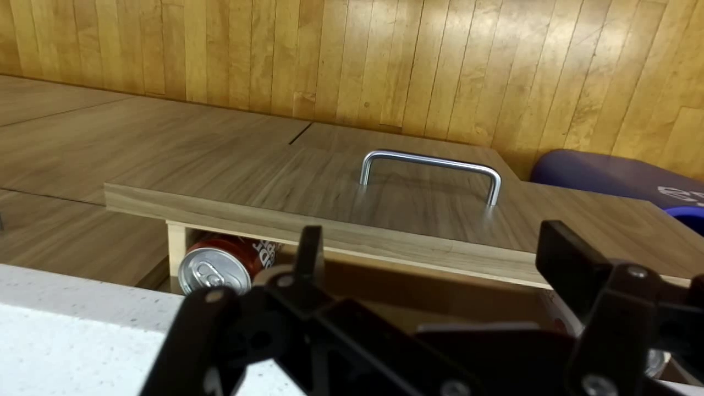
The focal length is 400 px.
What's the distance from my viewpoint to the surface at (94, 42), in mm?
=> 1042 mm
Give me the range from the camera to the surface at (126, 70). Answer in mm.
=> 1056 mm
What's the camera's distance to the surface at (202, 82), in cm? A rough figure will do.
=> 104 cm
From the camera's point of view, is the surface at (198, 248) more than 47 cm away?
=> no
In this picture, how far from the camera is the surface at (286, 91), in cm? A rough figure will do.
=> 103 cm
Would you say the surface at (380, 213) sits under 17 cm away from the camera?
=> no
